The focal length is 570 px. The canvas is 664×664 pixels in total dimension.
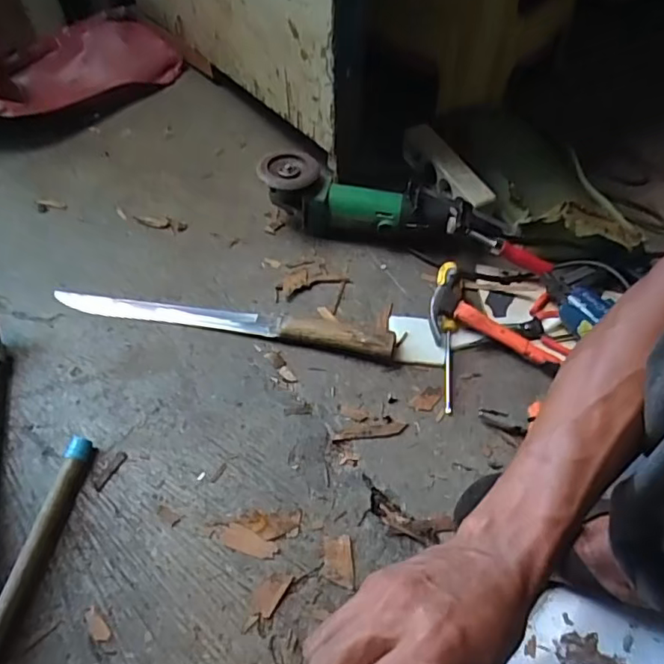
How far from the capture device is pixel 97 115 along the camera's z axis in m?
0.94

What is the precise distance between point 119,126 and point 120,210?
19.8cm

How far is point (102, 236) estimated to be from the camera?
797mm

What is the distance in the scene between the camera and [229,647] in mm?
509

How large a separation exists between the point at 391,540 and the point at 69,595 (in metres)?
0.31

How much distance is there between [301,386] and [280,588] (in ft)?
0.74

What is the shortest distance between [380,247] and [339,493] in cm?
36.6

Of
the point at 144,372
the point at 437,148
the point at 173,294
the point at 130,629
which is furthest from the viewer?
the point at 437,148

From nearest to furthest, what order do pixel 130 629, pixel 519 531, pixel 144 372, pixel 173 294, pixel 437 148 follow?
1. pixel 519 531
2. pixel 130 629
3. pixel 144 372
4. pixel 173 294
5. pixel 437 148

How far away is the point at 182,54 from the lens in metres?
1.01

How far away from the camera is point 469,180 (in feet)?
2.71

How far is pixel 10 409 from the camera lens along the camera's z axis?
63.9cm

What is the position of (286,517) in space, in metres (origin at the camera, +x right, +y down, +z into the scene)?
(-0.046, 0.191, 0.577)

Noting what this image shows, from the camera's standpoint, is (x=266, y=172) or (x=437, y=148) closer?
(x=266, y=172)

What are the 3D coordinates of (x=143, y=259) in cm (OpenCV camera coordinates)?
(-25.0, -9.6, 77.4)

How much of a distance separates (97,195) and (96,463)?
1.371ft

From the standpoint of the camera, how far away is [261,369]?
68.1 centimetres

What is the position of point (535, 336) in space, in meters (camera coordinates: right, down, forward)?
(0.265, 0.006, 0.727)

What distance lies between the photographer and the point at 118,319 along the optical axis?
2.335ft

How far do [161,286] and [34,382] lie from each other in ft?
0.61

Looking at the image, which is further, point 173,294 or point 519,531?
point 173,294

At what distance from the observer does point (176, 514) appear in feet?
1.89

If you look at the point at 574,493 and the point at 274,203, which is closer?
the point at 574,493
